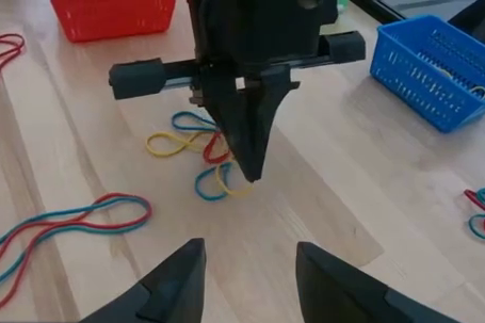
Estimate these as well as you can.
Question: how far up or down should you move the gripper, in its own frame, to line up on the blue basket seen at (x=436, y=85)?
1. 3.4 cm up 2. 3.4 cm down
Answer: 1.

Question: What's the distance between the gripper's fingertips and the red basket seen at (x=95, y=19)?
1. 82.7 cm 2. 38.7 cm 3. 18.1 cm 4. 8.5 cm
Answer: 2.

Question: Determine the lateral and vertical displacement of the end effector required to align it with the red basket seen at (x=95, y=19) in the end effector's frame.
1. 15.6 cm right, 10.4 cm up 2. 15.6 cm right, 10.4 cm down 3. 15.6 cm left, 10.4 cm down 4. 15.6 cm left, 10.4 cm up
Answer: 4.

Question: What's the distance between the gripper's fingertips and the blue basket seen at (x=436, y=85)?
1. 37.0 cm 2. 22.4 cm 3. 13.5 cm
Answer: 1.

